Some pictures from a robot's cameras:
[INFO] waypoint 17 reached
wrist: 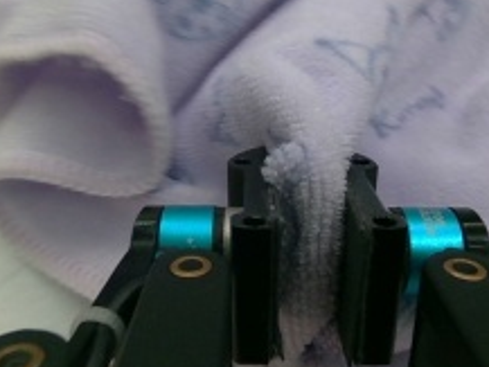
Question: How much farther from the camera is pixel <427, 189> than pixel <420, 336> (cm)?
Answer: 4.2

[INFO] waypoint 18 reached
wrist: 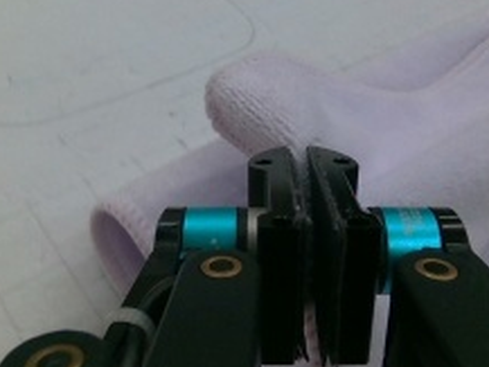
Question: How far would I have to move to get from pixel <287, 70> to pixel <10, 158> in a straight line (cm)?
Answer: 10.1

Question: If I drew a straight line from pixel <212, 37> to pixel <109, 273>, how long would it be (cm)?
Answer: 13.6

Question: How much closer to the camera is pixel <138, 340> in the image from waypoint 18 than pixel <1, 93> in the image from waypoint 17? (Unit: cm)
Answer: 5.6

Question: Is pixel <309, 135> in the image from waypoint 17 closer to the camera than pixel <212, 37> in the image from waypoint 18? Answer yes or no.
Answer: yes

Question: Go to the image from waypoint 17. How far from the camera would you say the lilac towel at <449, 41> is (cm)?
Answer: 14.9

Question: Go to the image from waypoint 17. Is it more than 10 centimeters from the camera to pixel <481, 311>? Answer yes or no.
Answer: no

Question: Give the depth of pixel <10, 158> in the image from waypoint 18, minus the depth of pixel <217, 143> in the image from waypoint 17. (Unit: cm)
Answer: 5.2

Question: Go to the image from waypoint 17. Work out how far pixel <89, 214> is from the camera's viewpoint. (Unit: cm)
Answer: 11.2

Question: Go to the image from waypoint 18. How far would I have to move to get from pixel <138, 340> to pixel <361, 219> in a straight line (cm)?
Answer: 3.9

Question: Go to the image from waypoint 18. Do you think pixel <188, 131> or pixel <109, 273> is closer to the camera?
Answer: pixel <109, 273>

